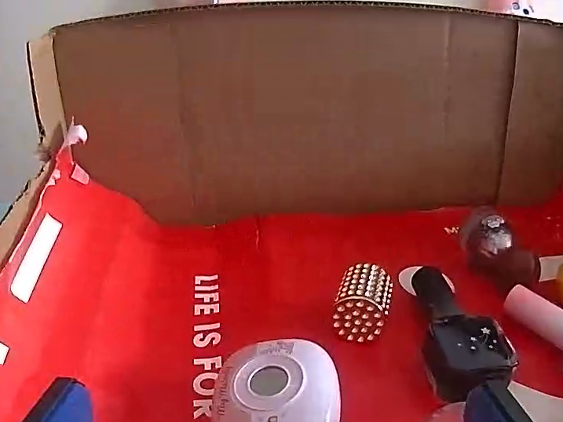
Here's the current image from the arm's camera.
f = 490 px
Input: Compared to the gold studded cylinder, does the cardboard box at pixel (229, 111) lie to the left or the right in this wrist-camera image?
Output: left
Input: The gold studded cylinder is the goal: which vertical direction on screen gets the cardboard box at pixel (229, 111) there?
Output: down
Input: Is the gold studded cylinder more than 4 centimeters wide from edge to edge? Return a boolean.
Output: False
